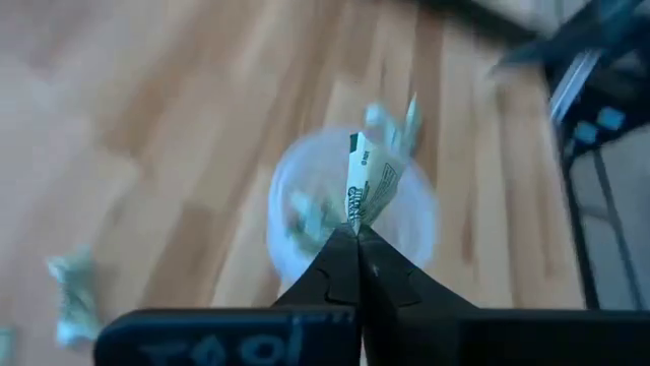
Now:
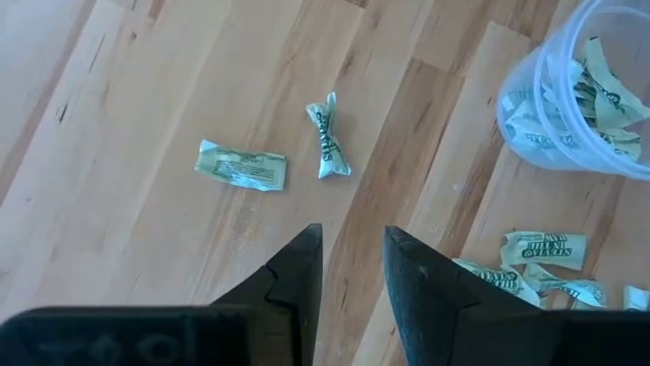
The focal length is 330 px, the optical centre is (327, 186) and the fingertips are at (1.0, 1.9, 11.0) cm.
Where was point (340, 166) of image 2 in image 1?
[85, 327]
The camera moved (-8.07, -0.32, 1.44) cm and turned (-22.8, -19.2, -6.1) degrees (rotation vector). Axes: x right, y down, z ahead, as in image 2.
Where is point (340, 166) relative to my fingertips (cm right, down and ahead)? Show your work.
In image 1: (85, 327)
Lens distortion: small
Without the rotation = (85, 327) rotated by (22.8, 19.2, 6.1) degrees = (231, 162)
Disparity in x = 231 - 340 = -109 px
Pixels from centre = 231 - 327 = -96 px
Depth = (focal length * move right - pixels from centre * move ahead) / disparity = (330 * (-8.07) - (-96) * 1.44) / (-109) = (-2663.1 - (-138.24)) / (-109) = -2524.86 / (-109) = 23.2 cm
Right of the camera = (x - centre x) * depth / focal length = (340 - 327) * 23.2 / 330 = 0.9 cm
Down from the camera = (y - centre y) * depth / focal length = (166 - 186) * 23.2 / 330 = -1.4 cm
Offset = (right, down, depth) - fingertips = (0.9, -1.4, 23.2) - (1.0, 1.9, 11.0) = (-0.1, -3.3, 12.2) cm
Would the fingertips close on that exact spot? no
